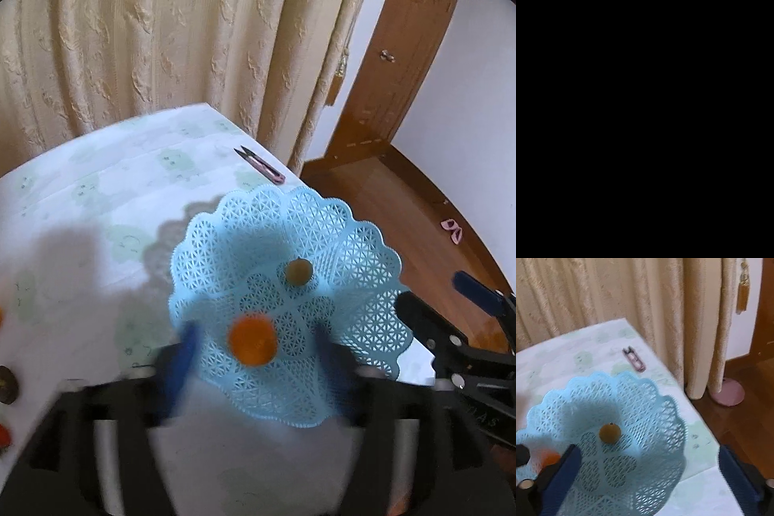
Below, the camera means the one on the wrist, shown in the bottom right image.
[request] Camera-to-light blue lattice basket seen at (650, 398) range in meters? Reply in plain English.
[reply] The estimated depth of the light blue lattice basket seen at (650, 398) from the camera is 0.230 metres.
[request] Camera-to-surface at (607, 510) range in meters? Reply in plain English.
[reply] The estimated depth of the surface at (607, 510) from the camera is 0.153 metres.
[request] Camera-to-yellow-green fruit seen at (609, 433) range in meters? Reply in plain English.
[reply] The estimated depth of the yellow-green fruit seen at (609, 433) from the camera is 0.220 metres.
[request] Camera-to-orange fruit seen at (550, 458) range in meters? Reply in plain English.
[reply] The estimated depth of the orange fruit seen at (550, 458) from the camera is 0.185 metres.
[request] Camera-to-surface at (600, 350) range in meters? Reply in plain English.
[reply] The estimated depth of the surface at (600, 350) from the camera is 0.412 metres.
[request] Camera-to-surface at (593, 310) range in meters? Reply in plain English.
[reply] The estimated depth of the surface at (593, 310) from the camera is 0.633 metres.
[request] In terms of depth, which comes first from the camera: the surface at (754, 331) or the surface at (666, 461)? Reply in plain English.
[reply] Between the surface at (754, 331) and the surface at (666, 461), the one that comes first in depth is the surface at (666, 461).
